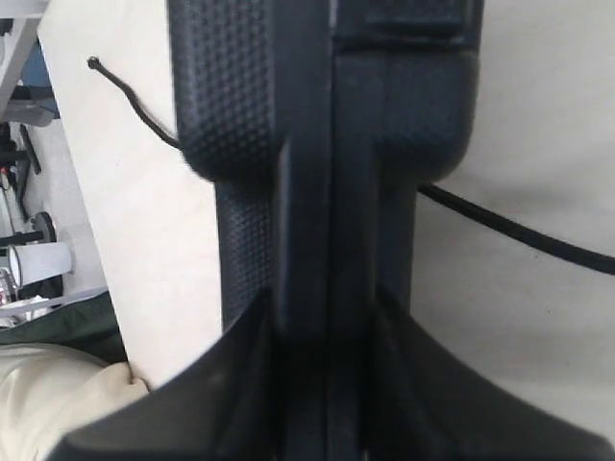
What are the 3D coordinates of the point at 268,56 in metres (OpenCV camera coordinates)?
(-0.007, -0.028, 0.084)

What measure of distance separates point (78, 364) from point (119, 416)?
27.64 inches

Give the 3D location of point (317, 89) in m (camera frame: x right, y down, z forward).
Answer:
(0.002, -0.022, 0.085)

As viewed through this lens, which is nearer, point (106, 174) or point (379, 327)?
point (379, 327)

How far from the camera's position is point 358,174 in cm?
9.0

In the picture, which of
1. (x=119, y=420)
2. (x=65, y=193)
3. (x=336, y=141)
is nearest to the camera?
(x=119, y=420)

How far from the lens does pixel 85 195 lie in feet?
2.111

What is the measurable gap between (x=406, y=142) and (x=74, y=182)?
2.769 m

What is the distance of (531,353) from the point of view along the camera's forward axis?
231mm

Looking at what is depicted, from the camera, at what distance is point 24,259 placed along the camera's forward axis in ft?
8.988

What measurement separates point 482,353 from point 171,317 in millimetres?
355

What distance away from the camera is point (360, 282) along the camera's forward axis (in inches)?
3.76

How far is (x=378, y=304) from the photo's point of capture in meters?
0.104

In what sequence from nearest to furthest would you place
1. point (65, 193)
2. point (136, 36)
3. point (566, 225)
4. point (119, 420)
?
point (119, 420), point (566, 225), point (136, 36), point (65, 193)

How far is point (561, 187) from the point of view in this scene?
0.207 metres

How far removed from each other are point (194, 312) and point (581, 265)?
35.9cm

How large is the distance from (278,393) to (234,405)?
39 mm

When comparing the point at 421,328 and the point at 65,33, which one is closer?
the point at 421,328

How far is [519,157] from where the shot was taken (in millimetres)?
217

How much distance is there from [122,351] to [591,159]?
0.683m

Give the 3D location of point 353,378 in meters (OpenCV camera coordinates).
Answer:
(0.010, 0.035, 0.100)

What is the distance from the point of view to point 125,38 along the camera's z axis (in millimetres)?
491
